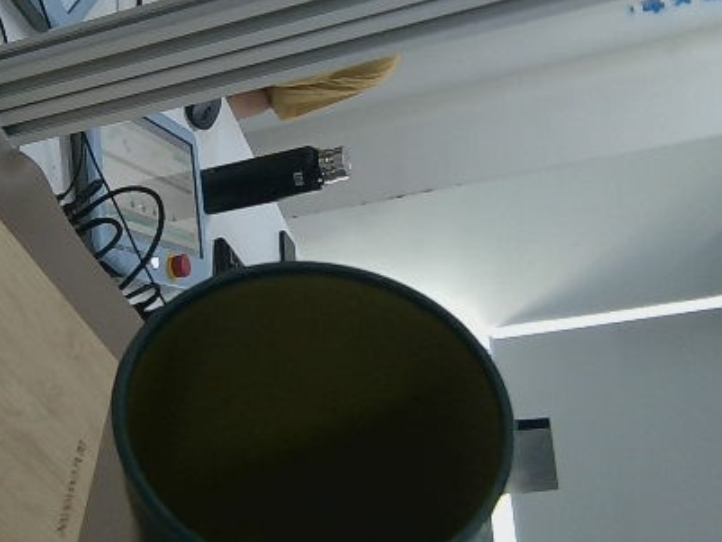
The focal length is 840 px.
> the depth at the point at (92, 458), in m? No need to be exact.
0.61 m
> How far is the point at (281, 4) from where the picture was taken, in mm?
465 mm
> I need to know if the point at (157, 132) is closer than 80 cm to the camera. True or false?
false
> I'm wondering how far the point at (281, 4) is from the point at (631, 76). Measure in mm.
2166 mm
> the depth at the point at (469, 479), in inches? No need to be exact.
7 in
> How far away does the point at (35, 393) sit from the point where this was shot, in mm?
545 mm
